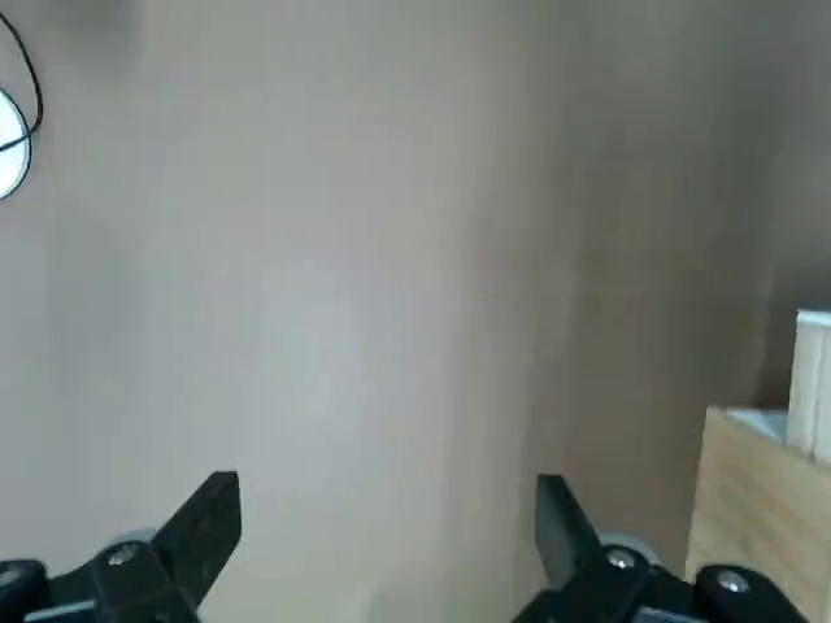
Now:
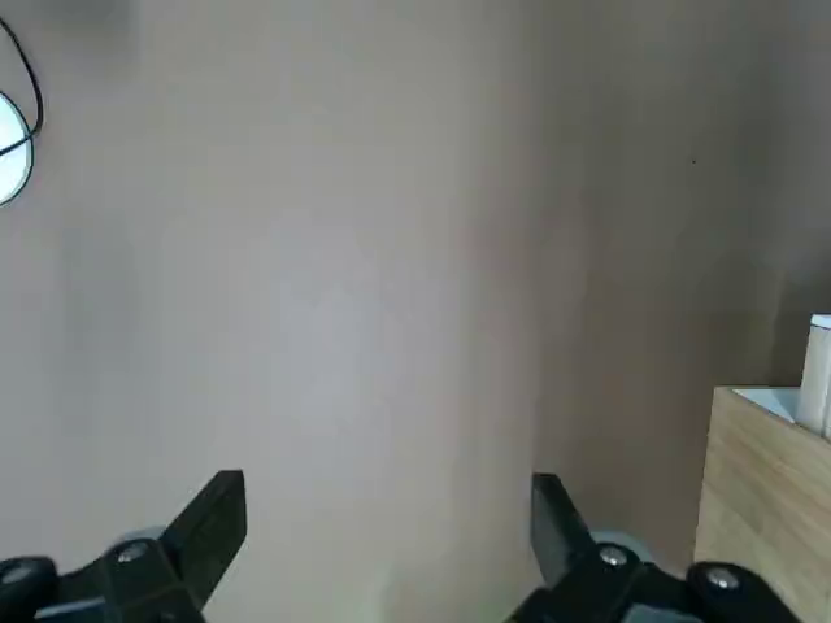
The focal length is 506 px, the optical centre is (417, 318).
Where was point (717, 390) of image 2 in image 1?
[709, 410]
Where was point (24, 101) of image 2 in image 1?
[24, 100]
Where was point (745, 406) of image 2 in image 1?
[737, 429]
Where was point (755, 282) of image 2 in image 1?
[748, 302]
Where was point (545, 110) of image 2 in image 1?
[543, 126]
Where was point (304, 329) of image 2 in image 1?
[295, 335]
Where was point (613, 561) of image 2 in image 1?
on the gripper
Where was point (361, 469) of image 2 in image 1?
[348, 479]
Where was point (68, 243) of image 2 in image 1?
[61, 242]
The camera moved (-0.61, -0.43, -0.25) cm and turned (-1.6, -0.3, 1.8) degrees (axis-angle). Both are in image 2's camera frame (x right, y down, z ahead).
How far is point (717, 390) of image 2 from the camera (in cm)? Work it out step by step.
In image 1: (709, 410)
Lens distortion: small
Corrected for the turn = (709, 410) rotated by (1.6, 0.3, -1.8) degrees = (714, 387)
Shift in x = 714 - 717 = -3 px, too small to triangulate
Estimated depth ≈ 60.1 cm
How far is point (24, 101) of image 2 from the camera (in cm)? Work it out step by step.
In image 1: (24, 100)
Lens distortion: small
Corrected for the turn = (24, 100) rotated by (1.6, 0.3, -1.8) degrees = (17, 97)
Shift in x = 17 - 24 = -7 px, too small to triangulate
Estimated depth ≈ 55.6 cm
